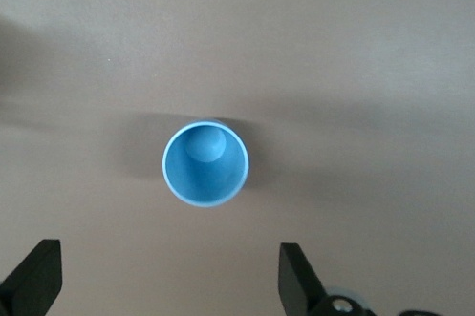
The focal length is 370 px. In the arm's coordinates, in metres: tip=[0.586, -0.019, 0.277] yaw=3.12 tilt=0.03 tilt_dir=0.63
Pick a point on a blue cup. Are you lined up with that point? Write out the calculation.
Blue cup: at (205, 164)
Going straight down, the gripper lands at: (192, 150)
Error right in the picture ≈ 0.014 m
Error up in the picture ≈ -0.018 m
Picture right, in the arm's axes = (cos(yaw), sin(yaw)) = (cos(3.12), sin(3.12)) = (-1.000, 0.022)
Picture up, in the arm's axes = (-sin(yaw), cos(yaw)) = (-0.022, -1.000)
Move = error right * picture right + error up * picture up = 0.014 * (-1.000, 0.022) + (-0.018) * (-0.022, -1.000) = (-0.014, 0.018) m
Goal = tip + move = (0.586, -0.019) + (-0.014, 0.018) = (0.572, -0.001) m
Distance to move = sqrt((-0.014)^2 + 0.018^2) = 0.023 m
Lined up (within 0.02 m)? 0.023 >= 0.02, so no
